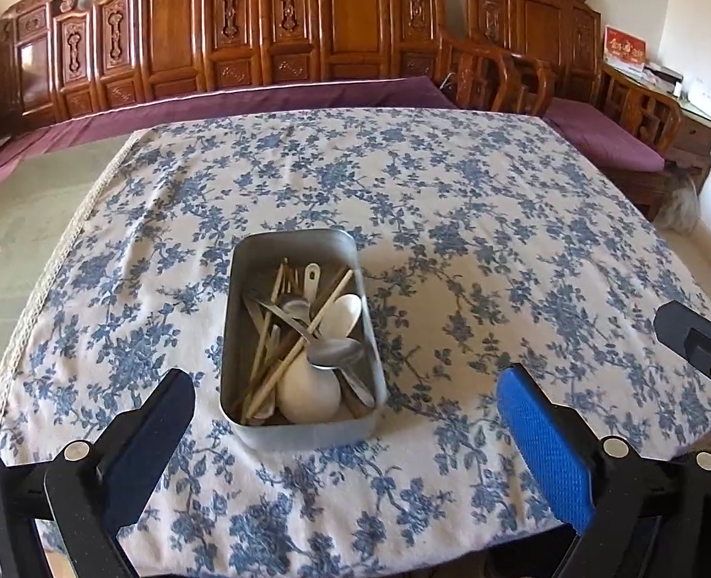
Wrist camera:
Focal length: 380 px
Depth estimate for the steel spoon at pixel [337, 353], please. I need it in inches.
11.7
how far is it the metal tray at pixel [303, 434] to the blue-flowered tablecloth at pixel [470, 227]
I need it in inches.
13.9
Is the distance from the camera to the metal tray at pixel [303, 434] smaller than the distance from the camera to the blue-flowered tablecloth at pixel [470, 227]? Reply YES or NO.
YES
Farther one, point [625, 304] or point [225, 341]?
point [625, 304]
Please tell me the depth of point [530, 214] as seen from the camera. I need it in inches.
20.3
